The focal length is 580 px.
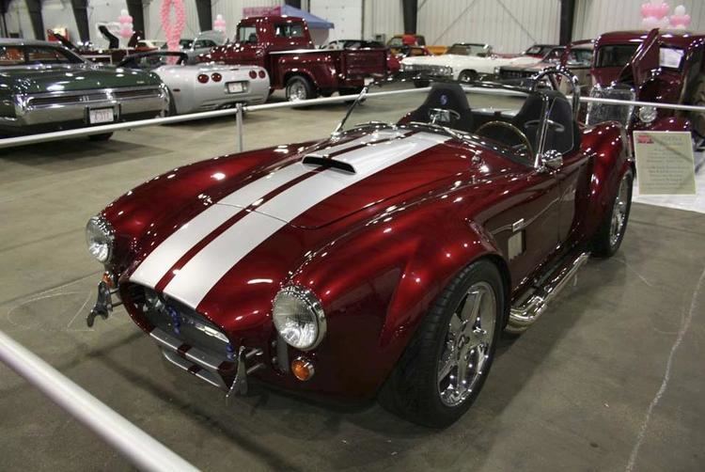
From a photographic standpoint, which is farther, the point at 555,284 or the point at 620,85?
the point at 620,85

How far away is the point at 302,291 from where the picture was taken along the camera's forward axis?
5.93ft

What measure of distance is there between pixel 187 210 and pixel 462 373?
4.48ft

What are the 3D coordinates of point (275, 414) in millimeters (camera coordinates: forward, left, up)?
(2367, 315, -732)

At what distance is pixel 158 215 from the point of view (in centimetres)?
253

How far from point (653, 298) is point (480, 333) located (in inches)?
66.5

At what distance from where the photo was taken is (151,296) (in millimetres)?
2268

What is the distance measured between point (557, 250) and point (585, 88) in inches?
274

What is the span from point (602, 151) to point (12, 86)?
19.4ft

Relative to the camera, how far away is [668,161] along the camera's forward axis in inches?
212

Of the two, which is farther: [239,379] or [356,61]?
[356,61]

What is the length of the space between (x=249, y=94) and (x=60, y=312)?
678 centimetres

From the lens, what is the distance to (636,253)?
4.14m

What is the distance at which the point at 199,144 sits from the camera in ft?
26.1

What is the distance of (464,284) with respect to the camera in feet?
6.76

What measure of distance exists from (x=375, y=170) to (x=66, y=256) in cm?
249

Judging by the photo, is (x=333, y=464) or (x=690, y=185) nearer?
(x=333, y=464)

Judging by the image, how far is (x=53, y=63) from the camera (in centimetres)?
730

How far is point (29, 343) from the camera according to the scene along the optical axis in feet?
9.49

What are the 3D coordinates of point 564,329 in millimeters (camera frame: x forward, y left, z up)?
(3074, -1132, -499)

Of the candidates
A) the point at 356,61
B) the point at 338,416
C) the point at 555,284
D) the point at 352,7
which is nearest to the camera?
the point at 338,416

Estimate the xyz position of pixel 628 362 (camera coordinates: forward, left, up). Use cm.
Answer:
(278, -133, -61)

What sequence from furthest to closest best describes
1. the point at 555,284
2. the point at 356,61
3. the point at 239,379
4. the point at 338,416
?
the point at 356,61 > the point at 555,284 > the point at 338,416 > the point at 239,379
